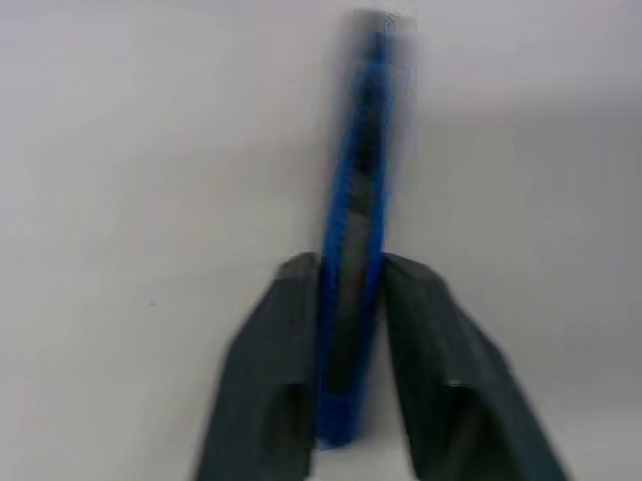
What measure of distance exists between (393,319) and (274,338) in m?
0.03

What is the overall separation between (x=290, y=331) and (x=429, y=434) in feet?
0.10

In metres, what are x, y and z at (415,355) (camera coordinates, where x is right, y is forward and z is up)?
(0.017, 0.070, -0.020)

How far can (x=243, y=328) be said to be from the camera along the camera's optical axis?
0.232 ft

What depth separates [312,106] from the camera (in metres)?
0.11

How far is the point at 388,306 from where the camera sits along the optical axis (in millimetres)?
86

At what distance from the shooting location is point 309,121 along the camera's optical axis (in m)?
0.11

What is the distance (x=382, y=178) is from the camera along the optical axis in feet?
0.32

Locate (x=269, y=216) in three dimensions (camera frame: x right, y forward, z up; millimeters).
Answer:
(-13, 105, 7)

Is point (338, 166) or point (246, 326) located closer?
point (246, 326)

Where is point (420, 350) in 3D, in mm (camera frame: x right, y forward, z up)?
(17, 68, -19)

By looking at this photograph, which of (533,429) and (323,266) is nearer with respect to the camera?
(533,429)

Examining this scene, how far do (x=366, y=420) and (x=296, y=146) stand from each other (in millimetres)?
72

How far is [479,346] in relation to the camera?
6.5cm

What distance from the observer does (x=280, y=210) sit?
10.5cm

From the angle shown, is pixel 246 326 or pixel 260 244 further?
pixel 260 244

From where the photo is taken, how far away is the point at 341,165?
0.332ft

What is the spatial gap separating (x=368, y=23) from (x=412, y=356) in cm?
9.7

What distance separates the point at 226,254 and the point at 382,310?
0.04m

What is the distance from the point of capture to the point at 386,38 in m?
0.11

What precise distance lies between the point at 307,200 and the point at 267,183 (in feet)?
0.04
